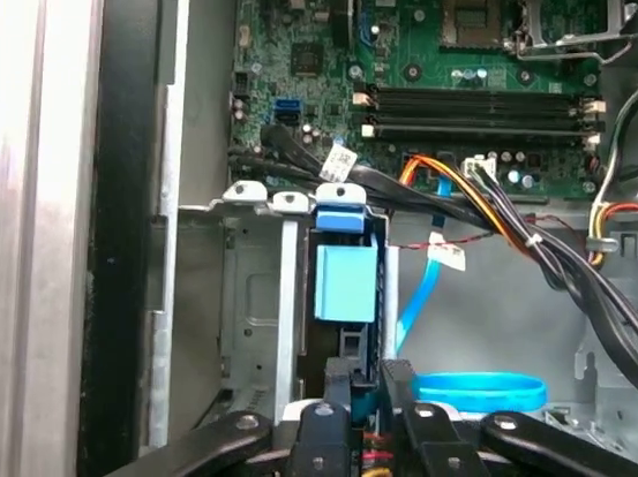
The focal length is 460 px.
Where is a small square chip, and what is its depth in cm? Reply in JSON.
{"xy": [306, 61], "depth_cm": 30.7}
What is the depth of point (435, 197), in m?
0.252
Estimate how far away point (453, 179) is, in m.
0.258
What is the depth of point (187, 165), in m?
0.232
